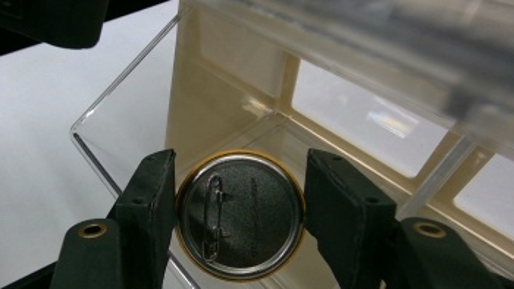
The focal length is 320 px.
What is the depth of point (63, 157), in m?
0.251
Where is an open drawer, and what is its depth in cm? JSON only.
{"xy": [125, 125], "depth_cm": 27.7}
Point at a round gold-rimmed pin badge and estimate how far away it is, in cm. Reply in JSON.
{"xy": [241, 214], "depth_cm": 8.8}
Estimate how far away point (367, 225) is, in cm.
6.8
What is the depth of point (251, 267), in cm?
8.8
